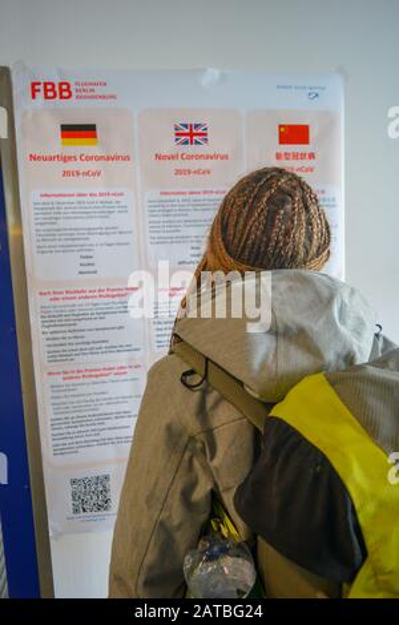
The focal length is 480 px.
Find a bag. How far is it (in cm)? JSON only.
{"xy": [257, 414], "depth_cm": 69.1}
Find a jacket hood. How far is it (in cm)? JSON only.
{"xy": [281, 329], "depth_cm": 65.6}
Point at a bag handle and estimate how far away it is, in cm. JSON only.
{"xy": [221, 383], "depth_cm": 73.7}
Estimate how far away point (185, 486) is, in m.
0.806
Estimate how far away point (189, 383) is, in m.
0.787
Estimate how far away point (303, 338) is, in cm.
66.0
